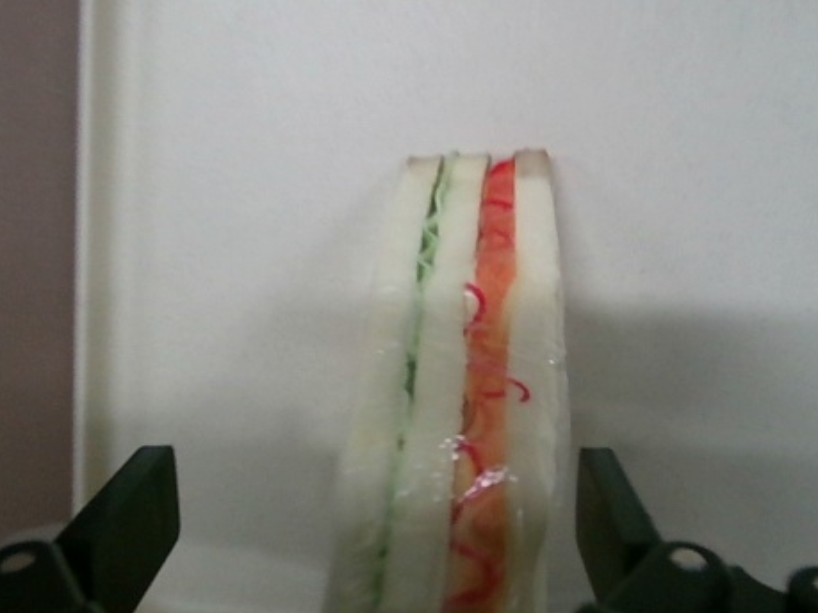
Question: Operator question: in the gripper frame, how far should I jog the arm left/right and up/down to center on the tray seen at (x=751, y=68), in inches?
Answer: right by 4.5 / up by 3.8

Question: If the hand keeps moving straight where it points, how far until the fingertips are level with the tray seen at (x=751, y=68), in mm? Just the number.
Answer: 73

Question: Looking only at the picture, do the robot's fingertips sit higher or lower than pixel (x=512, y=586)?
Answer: higher

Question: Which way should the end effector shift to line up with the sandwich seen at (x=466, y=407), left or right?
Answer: right

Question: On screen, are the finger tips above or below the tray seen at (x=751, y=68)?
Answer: below

